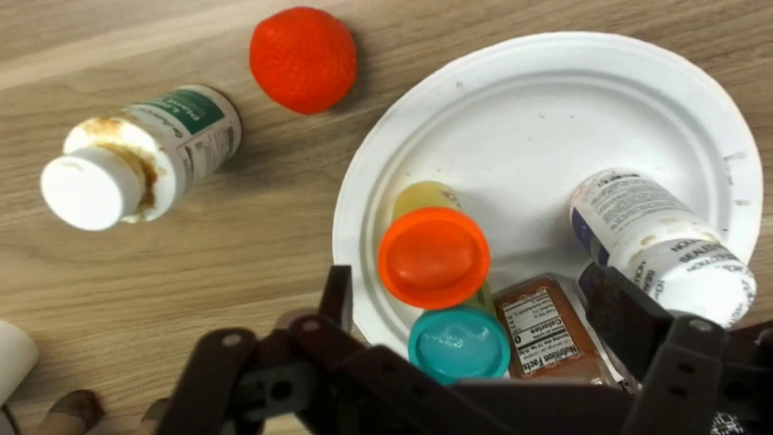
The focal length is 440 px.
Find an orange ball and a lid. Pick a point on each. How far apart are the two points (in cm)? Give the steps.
Orange ball: at (302, 46), depth ~ 17.2 cm
Lid: at (433, 248), depth ~ 19.7 cm
Difference across the image ~ 9.6 cm
Depth difference = 19.7 - 17.2 = 2.5 cm
Total distance = sqrt(difference across the image**2 + depth difference**2) = sqrt(9.6**2 + 2.5**2) = 9.9 cm
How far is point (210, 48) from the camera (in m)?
0.214
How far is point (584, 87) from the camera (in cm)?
20.5
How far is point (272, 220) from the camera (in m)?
0.255
